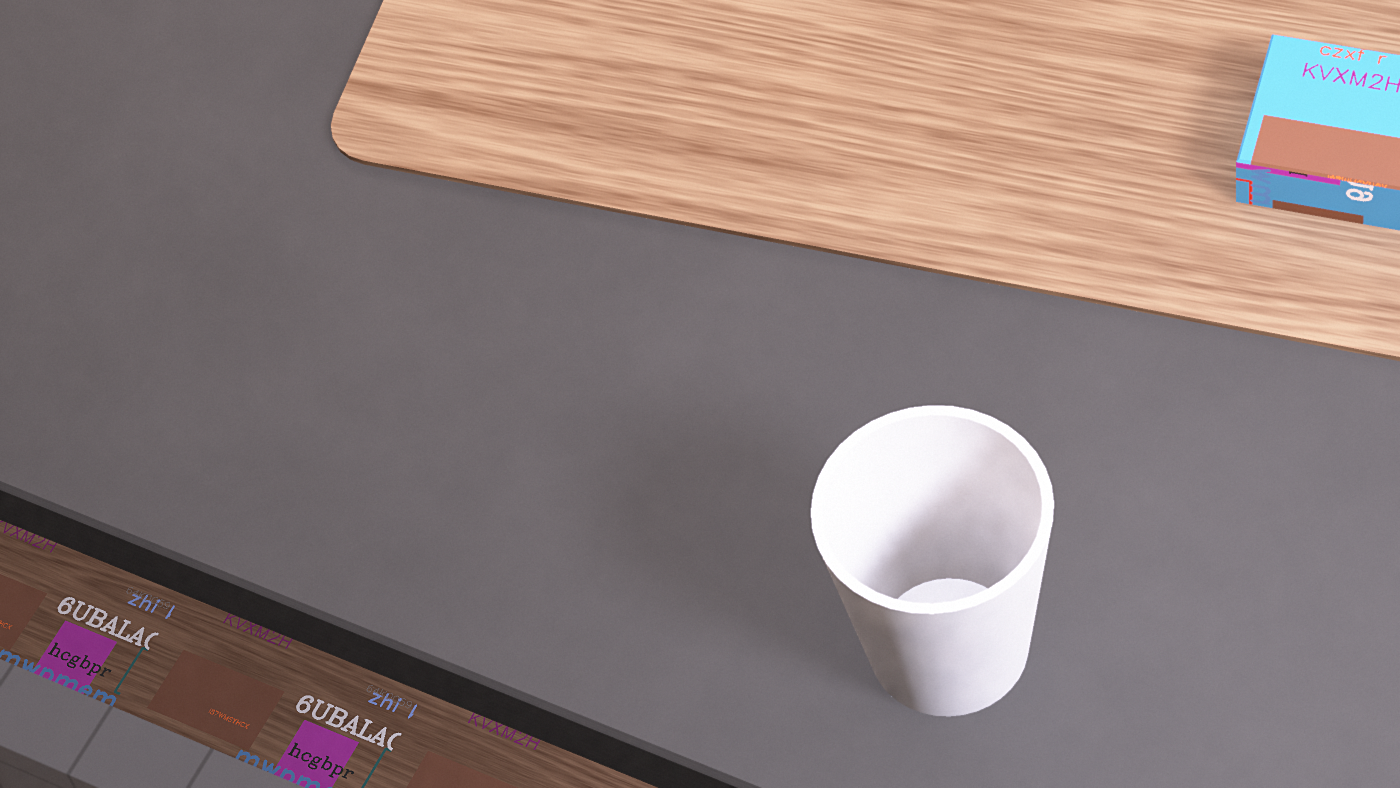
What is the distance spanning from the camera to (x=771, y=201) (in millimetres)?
1203

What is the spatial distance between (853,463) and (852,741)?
3.50 inches

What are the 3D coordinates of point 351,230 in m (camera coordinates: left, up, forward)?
(0.114, 0.053, 1.219)

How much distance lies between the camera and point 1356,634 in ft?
3.598

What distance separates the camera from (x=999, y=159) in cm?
120.2

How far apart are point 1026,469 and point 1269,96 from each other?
18.9cm

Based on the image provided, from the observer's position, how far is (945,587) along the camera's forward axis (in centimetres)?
111.6

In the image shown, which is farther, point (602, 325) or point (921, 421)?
point (602, 325)

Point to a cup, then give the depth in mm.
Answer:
[937,543], 1105 mm

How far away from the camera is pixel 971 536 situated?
1100 millimetres

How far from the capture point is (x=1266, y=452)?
3.720 feet

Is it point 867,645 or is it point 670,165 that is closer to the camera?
point 867,645

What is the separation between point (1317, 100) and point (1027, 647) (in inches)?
8.23

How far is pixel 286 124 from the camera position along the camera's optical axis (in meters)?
1.246

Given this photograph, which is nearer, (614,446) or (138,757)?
(138,757)

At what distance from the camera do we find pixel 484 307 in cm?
119.6

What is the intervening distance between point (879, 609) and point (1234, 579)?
13.4 cm

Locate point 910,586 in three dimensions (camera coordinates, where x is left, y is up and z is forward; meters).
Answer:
(-0.063, -0.057, 1.117)
